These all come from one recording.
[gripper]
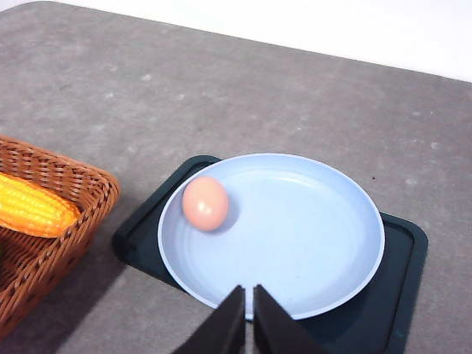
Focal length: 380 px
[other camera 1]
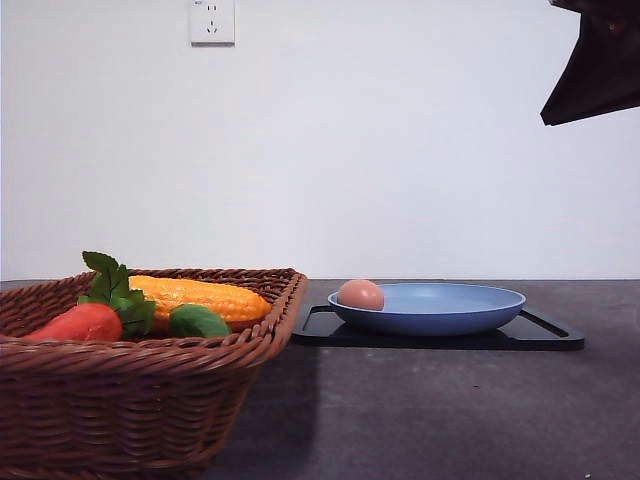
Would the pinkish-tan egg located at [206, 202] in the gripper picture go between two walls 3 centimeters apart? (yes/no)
no
